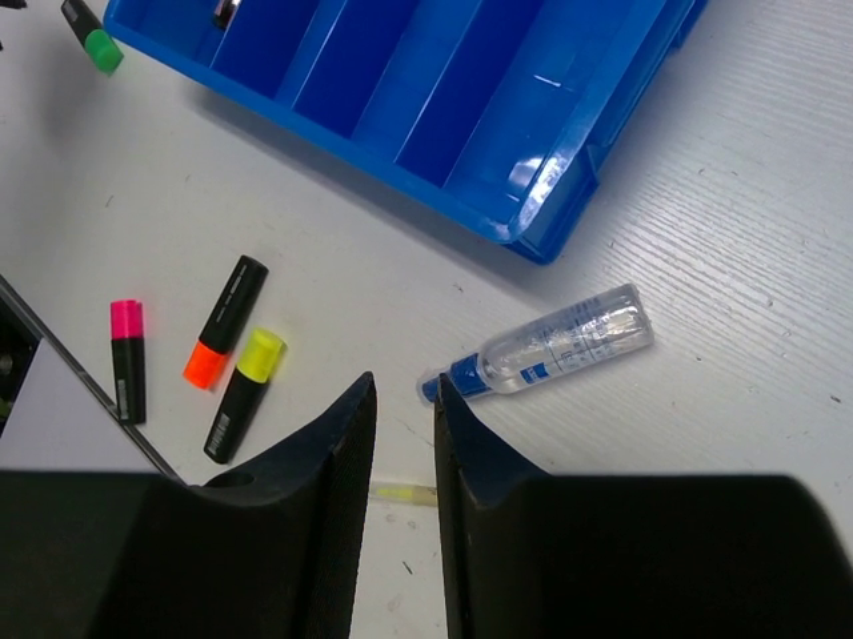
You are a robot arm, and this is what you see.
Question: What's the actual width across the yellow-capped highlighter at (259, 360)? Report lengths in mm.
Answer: 26 mm

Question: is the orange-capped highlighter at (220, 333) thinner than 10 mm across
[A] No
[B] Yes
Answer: [A]

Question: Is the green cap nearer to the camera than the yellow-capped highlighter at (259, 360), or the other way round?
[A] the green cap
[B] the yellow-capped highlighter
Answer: [B]

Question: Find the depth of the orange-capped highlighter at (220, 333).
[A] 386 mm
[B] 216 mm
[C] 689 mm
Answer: [A]

